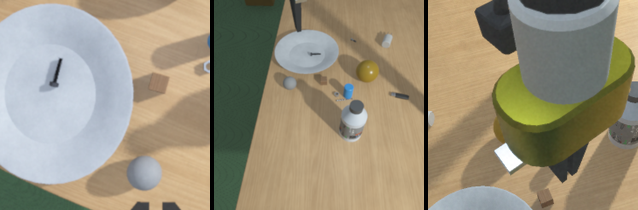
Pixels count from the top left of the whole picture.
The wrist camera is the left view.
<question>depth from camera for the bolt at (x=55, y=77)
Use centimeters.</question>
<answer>33.5 centimeters.</answer>
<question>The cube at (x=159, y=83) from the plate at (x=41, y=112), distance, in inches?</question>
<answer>5.7 inches.</answer>
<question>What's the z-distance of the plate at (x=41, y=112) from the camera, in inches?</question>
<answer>13.8 inches.</answer>
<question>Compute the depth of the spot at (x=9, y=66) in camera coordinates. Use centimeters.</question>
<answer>35.2 centimeters.</answer>
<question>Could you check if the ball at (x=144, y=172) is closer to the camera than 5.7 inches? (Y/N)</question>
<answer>N.</answer>
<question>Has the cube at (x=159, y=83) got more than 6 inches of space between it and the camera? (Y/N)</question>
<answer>Y.</answer>
